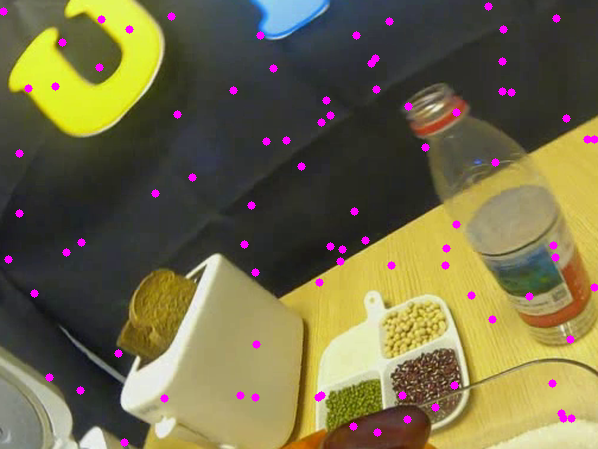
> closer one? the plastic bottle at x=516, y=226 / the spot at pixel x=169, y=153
plastic bottle at x=516, y=226
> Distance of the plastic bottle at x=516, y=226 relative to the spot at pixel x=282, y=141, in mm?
441
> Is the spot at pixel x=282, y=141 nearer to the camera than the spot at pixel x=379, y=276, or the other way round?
spot at pixel x=379, y=276
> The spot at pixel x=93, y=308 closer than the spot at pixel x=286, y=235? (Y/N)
N
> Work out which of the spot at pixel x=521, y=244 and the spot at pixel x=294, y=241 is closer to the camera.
spot at pixel x=521, y=244
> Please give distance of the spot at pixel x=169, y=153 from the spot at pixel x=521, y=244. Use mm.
559
